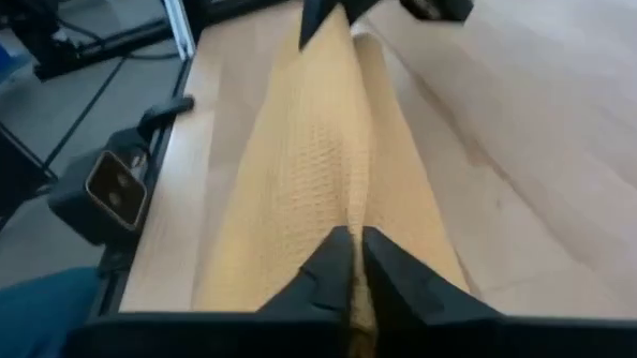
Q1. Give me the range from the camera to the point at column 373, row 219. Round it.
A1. Depth: 12cm.

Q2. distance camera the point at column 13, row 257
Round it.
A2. It's roughly 152cm from the lens.

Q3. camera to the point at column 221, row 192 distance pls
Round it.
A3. I'd say 25cm.

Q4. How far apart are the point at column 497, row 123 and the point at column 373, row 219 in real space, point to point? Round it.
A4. It comes to 15cm.

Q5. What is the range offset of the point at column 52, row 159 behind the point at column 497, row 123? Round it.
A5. The gap is 190cm.

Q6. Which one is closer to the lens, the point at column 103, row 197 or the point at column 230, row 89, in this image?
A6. The point at column 103, row 197 is closer to the camera.

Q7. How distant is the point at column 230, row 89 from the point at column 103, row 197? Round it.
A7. 19cm or so.

